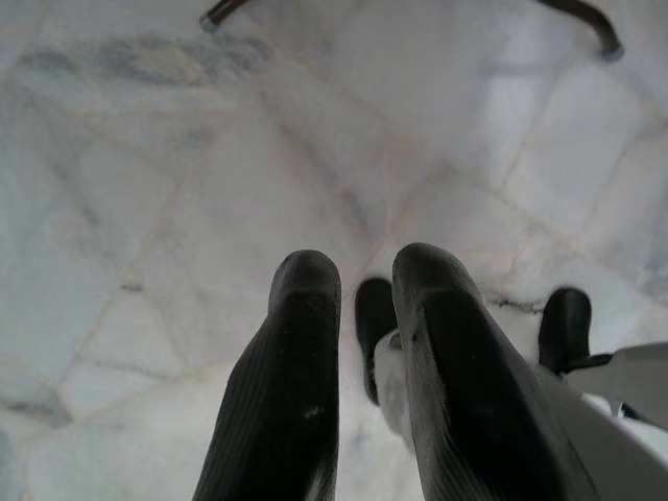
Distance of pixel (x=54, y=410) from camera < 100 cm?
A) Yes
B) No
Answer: A
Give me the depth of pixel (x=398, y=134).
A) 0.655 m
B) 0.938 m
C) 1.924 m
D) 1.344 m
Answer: A
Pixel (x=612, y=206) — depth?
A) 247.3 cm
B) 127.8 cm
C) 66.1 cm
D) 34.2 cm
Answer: C
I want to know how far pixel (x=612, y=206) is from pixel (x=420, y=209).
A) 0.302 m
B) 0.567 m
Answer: A
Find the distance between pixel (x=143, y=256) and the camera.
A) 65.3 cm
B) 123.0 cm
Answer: A
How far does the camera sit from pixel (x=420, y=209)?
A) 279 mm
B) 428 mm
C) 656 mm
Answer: C
